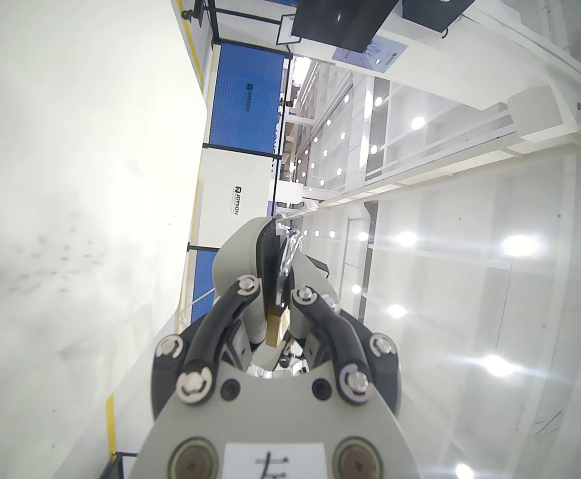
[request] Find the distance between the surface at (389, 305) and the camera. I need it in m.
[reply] 4.96 metres
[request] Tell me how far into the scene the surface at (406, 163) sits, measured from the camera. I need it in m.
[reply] 4.52 metres
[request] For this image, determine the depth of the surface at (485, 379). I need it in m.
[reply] 3.41 metres
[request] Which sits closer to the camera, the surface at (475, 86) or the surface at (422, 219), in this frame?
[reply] The surface at (475, 86)
